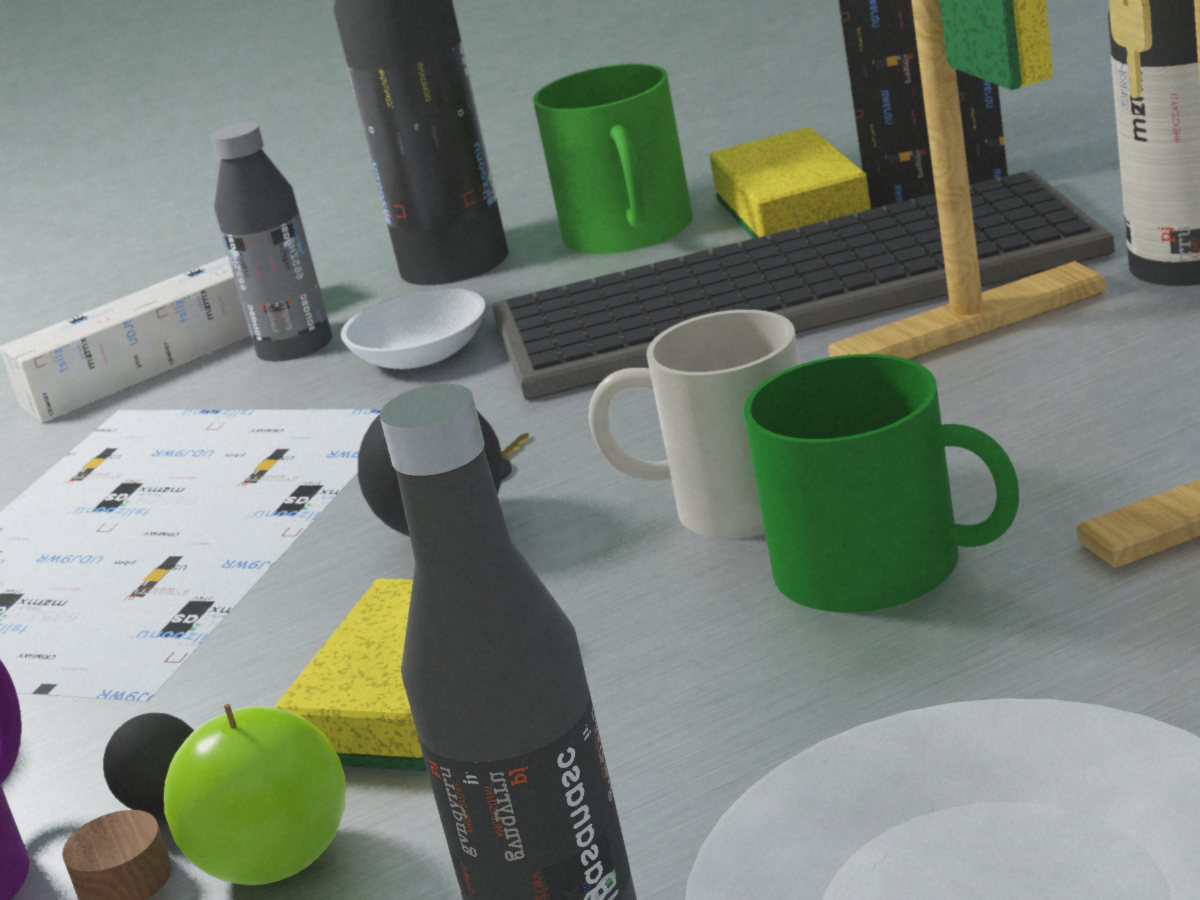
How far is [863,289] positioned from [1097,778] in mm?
489

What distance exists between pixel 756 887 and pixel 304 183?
100.4cm

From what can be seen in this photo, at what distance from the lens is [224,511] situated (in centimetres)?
115.4

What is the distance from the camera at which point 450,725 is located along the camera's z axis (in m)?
0.68

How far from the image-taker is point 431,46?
4.375 ft

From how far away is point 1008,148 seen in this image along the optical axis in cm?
142.5

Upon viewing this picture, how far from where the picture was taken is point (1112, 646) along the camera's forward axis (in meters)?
0.88

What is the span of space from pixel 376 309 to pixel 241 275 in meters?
0.09

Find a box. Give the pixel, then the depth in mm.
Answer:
[126,341], 1332 mm

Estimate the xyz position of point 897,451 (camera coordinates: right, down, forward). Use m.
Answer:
(0.129, 0.001, 0.909)

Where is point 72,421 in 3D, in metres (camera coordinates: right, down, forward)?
(-0.329, -0.018, 1.310)

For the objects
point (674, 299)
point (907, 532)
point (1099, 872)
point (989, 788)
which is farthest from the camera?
point (674, 299)

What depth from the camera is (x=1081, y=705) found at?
814 mm

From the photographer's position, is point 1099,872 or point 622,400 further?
point 622,400

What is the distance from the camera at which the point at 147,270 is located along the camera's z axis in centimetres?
153.8

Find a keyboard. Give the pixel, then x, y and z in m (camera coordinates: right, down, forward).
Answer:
(790,279), at (0.113, -0.102, 1.250)

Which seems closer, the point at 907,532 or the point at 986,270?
the point at 907,532

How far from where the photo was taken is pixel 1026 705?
82.1 cm

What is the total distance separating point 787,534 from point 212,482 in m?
0.40
